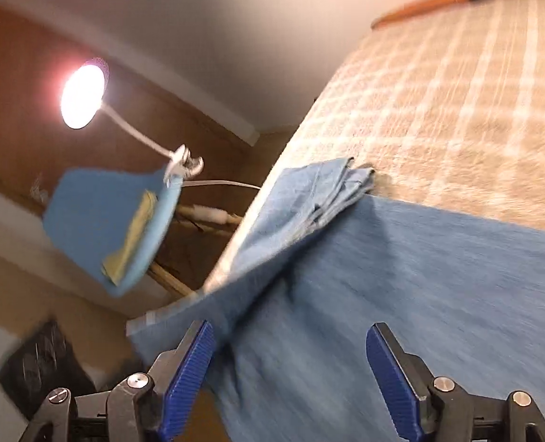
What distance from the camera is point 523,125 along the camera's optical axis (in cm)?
13.2

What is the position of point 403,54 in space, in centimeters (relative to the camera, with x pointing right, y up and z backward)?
(15.5, 20.7, -28.9)

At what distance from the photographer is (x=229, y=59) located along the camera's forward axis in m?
0.98

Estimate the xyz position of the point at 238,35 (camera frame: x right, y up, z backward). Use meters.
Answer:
(-0.112, 0.597, -0.797)

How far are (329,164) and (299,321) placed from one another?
0.16 meters

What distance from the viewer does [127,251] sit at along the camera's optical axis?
71.4 centimetres

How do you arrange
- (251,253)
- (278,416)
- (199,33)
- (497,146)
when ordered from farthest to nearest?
(199,33)
(251,253)
(278,416)
(497,146)

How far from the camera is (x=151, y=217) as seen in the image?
0.74 m

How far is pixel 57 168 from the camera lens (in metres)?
1.17

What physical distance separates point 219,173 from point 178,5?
3.204ft

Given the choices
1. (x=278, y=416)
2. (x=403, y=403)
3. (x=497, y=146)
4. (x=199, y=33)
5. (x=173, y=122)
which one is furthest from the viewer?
(x=173, y=122)

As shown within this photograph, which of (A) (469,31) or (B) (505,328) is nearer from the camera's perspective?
(B) (505,328)

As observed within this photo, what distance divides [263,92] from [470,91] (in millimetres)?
1045

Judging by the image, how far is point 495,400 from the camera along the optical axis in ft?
0.18

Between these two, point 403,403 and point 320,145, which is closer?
point 403,403

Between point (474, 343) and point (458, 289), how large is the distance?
32 millimetres

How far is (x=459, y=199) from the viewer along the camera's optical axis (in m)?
0.16

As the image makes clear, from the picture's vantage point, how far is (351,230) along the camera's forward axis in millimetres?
220

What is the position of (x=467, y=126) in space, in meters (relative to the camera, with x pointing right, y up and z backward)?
(0.141, 0.073, -0.173)

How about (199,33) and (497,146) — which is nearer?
(497,146)

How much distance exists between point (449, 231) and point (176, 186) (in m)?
0.67

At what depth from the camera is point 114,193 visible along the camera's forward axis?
0.92 m

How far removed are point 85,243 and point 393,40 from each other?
0.97m
